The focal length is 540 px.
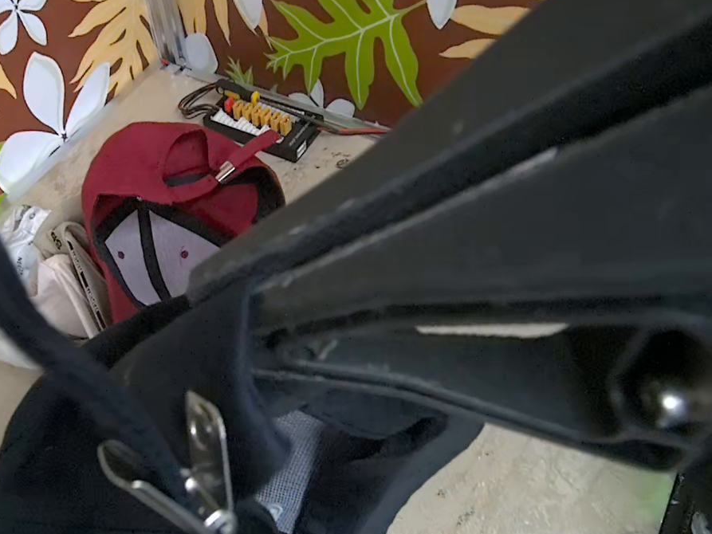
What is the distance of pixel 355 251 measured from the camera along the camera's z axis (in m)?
0.07

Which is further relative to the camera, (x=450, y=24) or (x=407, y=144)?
(x=450, y=24)

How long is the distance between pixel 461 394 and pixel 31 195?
676 mm

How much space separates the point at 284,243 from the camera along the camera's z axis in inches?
3.17

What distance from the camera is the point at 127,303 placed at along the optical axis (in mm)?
394

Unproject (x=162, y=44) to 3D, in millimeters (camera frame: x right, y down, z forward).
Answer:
(-302, -323, 807)

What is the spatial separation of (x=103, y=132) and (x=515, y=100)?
727 mm

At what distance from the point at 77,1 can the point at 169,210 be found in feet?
1.12

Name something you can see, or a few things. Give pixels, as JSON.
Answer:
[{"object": "red cap", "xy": [167, 203]}, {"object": "black strap", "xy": [28, 328]}, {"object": "buckle", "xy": [205, 467]}]

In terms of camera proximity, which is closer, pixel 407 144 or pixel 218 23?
pixel 407 144

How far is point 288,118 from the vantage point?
664 mm

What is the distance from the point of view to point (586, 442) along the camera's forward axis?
0.316 ft

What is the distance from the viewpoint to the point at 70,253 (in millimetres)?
402

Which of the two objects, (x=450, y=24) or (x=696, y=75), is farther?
(x=450, y=24)

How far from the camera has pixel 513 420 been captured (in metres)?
0.10

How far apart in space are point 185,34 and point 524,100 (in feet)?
2.80

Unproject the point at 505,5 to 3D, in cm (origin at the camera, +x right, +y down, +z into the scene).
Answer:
(13.1, -23.3, 59.1)

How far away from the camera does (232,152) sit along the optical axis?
0.51 m
